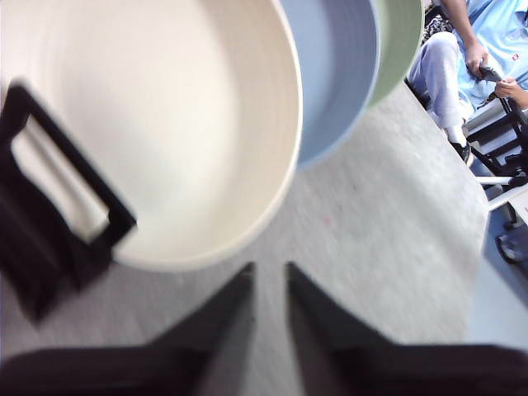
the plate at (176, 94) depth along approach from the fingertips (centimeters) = 14
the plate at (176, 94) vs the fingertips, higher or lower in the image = higher
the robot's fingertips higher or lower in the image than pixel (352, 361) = higher
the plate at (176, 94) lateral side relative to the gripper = left
